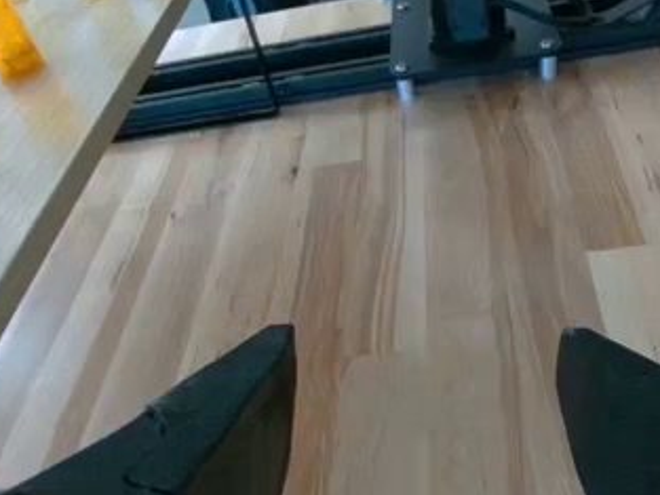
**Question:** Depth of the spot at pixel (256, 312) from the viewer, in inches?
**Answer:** 15.5 inches

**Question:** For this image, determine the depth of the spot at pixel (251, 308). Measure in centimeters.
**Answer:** 39.5 centimeters

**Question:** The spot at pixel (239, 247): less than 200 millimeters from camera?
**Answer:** no

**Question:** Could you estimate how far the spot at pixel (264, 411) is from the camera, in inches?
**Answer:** 3.3 inches

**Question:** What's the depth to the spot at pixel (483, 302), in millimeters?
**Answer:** 355 millimeters

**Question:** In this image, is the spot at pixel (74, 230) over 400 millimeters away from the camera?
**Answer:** yes

